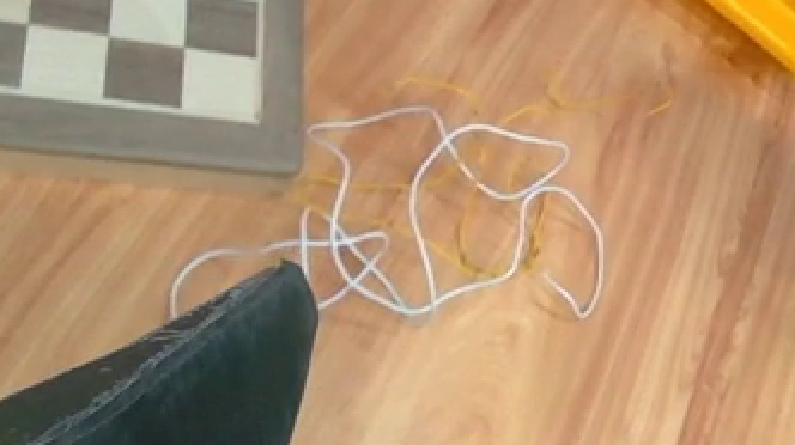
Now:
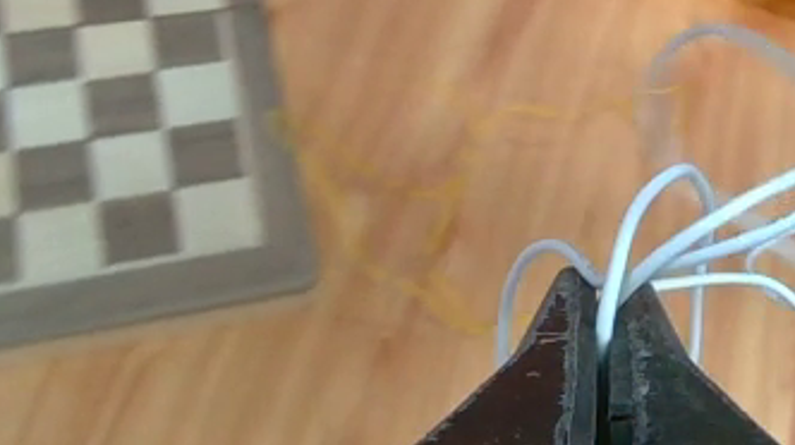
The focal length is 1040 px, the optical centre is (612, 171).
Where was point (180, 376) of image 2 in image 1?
[142, 225]
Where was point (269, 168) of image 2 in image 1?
[276, 57]
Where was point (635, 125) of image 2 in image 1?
[601, 123]
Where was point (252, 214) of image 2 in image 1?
[253, 93]
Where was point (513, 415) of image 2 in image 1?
on the gripper
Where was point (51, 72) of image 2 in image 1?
out of view
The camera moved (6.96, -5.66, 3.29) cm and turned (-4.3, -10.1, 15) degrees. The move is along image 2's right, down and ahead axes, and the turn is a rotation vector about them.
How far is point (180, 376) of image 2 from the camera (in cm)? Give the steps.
In image 1: (142, 225)
Lens distortion: small
With the camera's turn undone = (142, 225) rotated by (4.3, 10.1, -15) degrees = (366, 236)
Parallax in x = 366 - 180 = 186 px
Pixels from centre = 366 - 612 = -246 px
Depth = (focal length * move right - pixels from centre * move ahead) / parallax = (1040 * 6.96 - (-246) * 3.29) / 186 = (7238.4 - (-809.34)) / 186 = 8047.74 / 186 = 43.3 cm
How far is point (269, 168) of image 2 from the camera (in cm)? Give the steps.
In image 1: (276, 57)
Lens distortion: small
With the camera's turn undone = (276, 57) rotated by (4.3, 10.1, -15) degrees = (439, 49)
Parallax in x = 439 - 269 = 170 px
Pixels from centre = 439 - 612 = -173 px
Depth = (focal length * move right - pixels from centre * move ahead) / parallax = (1040 * 6.96 - (-173) * 3.29) / 170 = (7238.4 - (-569.17)) / 170 = 7807.57 / 170 = 45.9 cm
